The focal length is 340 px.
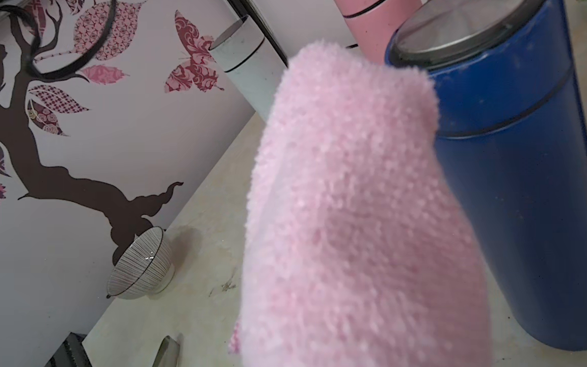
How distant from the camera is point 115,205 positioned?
71.9 cm

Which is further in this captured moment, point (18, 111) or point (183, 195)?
point (183, 195)

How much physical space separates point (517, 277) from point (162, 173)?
0.718 meters

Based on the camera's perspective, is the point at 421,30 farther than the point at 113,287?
No

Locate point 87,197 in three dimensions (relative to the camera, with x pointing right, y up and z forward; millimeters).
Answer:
(-394, -22, 687)

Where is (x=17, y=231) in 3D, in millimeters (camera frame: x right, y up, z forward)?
(-474, -74, 624)

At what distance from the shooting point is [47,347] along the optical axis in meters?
0.668

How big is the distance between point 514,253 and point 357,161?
15.4 cm

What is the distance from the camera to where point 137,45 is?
719 millimetres

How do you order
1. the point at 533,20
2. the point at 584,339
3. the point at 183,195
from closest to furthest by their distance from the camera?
the point at 533,20 → the point at 584,339 → the point at 183,195

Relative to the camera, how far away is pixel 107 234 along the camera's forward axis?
71.3cm

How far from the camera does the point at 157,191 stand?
77.0 centimetres

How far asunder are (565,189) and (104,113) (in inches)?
29.47

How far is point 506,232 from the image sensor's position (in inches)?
6.34

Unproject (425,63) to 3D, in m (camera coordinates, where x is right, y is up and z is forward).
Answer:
(0.048, 0.041, 0.120)

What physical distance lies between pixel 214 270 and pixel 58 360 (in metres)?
0.356

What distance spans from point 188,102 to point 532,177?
763 millimetres

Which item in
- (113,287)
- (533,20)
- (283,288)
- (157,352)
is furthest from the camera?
(113,287)

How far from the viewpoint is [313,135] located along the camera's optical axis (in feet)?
0.207

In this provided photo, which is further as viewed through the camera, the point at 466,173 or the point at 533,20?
the point at 466,173

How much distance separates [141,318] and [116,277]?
7.7 centimetres

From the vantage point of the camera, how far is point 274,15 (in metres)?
0.829

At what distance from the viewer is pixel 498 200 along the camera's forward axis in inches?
5.77
